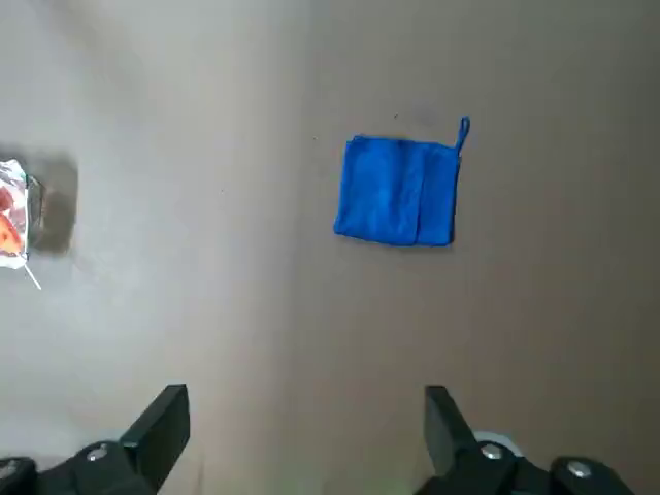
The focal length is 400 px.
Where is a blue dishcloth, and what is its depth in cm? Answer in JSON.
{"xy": [397, 193], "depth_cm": 58.5}
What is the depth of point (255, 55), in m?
0.571
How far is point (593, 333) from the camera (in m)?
0.609
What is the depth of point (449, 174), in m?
0.583
